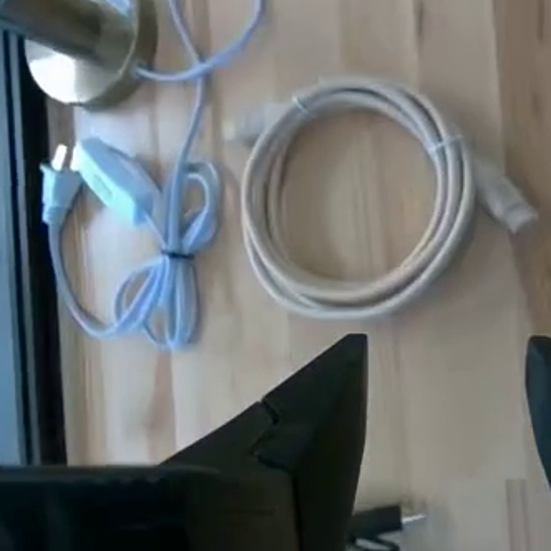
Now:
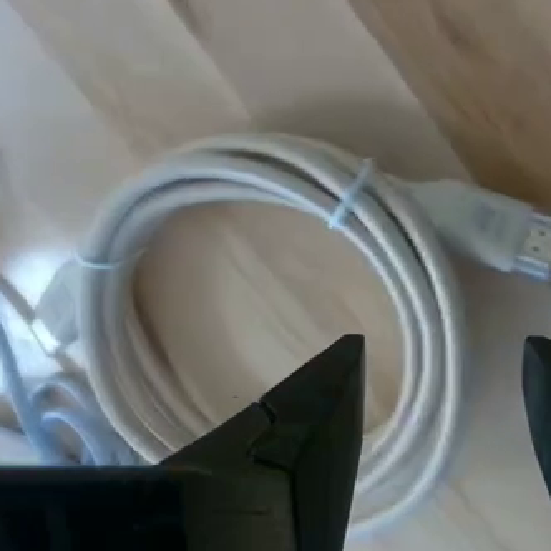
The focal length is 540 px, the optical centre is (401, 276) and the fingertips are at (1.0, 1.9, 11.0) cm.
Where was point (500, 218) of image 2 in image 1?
[508, 192]
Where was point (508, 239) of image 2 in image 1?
[506, 204]
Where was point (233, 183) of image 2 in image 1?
[393, 105]
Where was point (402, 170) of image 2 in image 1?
[475, 147]
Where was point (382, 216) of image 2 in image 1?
[456, 159]
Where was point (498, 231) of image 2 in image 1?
[504, 198]
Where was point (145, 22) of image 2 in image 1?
[396, 13]
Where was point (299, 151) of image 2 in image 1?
[435, 109]
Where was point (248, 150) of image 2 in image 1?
[410, 94]
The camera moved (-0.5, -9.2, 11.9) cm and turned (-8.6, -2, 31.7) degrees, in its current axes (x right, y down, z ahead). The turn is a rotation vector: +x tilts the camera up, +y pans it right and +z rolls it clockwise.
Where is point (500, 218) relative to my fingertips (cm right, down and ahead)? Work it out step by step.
Same point in image 1: (508, 192)
Lens distortion: small
Corrected for the turn = (508, 192) rotated by (8.6, 2, -31.7) degrees = (446, 58)
Parallax in y = 58 - 218 = -160 px
Pixels from centre = 58 - 276 = -218 px
Depth = (focal length * move down - pixels from centre * move ahead) / parallax = (540 * (-9.2) - (-218) * 11.9) / (-160) = (-4968 - (-2594.2)) / (-160) = -2373.8 / (-160) = 14.8 cm
Right of the camera = (x - centre x) * depth / focal length = (500 - 401) * 14.8 / 540 = 2.7 cm
Down from the camera = (y - centre y) * depth / focal length = (218 - 276) * 14.8 / 540 = -1.6 cm
From the fingertips = (right, down, depth) - fingertips = (2.7, -1.6, 14.8) - (1.0, 1.9, 11.0) = (1.7, -3.5, 3.8) cm
Between the fingers? no
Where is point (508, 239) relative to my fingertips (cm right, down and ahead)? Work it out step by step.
Same point in image 1: (506, 204)
Lens distortion: small
Corrected for the turn = (506, 204) rotated by (8.6, 2, -31.7) degrees = (451, 70)
Parallax in y = 70 - 239 = -169 px
Pixels from centre = 70 - 276 = -206 px
Depth = (focal length * move down - pixels from centre * move ahead) / parallax = (540 * (-9.2) - (-206) * 11.9) / (-169) = (-4968 - (-2451.4)) / (-169) = -2516.6 / (-169) = 14.9 cm
Right of the camera = (x - centre x) * depth / focal length = (508 - 401) * 14.9 / 540 = 3.0 cm
Down from the camera = (y - centre y) * depth / focal length = (239 - 276) * 14.9 / 540 = -1.0 cm
From the fingertips = (right, down, depth) - fingertips = (3.0, -1.0, 14.9) - (1.0, 1.9, 11.0) = (2.0, -2.9, 3.9) cm
Between the fingers? no
